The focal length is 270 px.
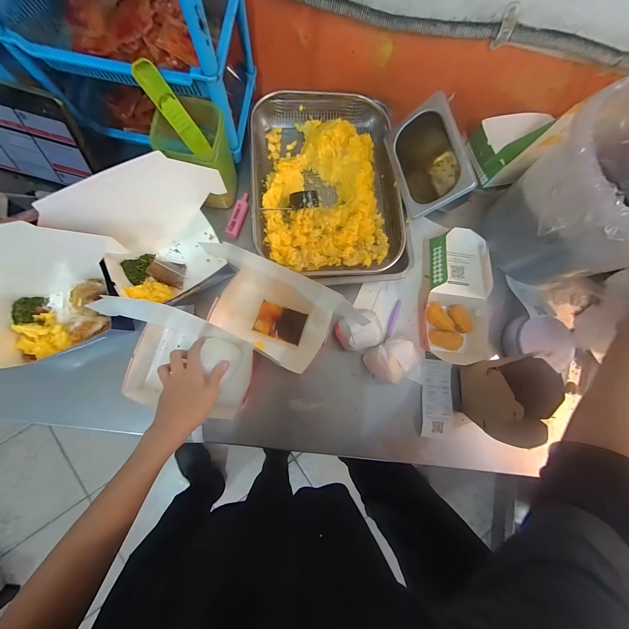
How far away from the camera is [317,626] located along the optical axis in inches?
21.01

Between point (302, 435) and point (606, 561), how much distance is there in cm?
36.4

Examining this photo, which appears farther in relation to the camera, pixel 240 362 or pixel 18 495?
pixel 18 495

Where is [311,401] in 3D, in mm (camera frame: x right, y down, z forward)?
(-5, 158, 483)

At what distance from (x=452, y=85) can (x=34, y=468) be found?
80.52 inches

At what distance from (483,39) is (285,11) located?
348mm

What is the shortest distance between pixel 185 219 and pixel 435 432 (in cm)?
60.7

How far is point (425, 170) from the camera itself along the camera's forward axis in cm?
56.7

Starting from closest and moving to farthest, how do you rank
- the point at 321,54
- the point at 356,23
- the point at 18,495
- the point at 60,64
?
1. the point at 60,64
2. the point at 356,23
3. the point at 321,54
4. the point at 18,495

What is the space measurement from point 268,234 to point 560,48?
593 millimetres

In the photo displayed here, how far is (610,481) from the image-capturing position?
26.9 centimetres

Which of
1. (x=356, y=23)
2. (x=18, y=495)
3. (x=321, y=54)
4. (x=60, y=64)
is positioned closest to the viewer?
(x=60, y=64)

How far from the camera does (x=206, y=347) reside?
44.7cm

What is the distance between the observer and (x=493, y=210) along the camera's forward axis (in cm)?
55.0

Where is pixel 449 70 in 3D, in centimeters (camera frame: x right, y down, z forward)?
(26.2, -47.3, 51.5)

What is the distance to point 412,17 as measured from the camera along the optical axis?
1.476 ft

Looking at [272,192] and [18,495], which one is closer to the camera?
[272,192]

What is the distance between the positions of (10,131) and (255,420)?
0.622m

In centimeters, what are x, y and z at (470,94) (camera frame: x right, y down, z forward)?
(32.4, -45.6, 55.1)

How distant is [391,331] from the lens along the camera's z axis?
511 millimetres

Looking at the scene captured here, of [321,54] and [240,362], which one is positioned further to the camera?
[321,54]

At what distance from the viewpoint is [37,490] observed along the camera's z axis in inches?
47.78

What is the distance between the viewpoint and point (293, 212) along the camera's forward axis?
1.670ft
